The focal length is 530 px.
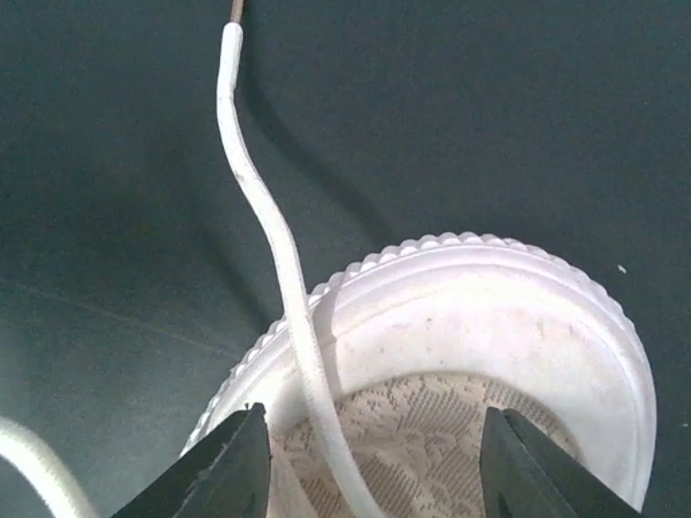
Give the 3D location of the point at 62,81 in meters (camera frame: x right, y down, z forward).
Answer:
(-0.087, -0.055, 0.162)

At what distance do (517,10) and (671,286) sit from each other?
3.74 inches

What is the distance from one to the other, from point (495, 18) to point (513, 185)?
53 millimetres

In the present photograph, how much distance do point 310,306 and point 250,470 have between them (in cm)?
3.6

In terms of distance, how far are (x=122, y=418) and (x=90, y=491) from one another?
0.022 metres

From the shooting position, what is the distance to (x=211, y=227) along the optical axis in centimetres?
15.6

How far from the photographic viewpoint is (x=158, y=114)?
0.524 ft

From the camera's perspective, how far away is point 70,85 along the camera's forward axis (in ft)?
0.531

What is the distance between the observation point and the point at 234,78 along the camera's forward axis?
157 millimetres

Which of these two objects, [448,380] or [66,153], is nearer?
[448,380]

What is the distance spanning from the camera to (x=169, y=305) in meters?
0.154

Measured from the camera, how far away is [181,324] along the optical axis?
153mm

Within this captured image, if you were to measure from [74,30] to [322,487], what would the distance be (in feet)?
0.503

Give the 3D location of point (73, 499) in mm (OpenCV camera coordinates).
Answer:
(-45, 40, 88)

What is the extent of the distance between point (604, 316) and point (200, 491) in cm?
8.3

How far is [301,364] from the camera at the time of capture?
0.333 feet

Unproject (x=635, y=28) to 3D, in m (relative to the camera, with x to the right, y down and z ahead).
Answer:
(0.089, -0.071, 0.157)

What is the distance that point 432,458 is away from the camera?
0.106 metres

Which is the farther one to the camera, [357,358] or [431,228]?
[431,228]

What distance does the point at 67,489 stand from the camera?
88 millimetres

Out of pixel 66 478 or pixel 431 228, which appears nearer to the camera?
pixel 66 478
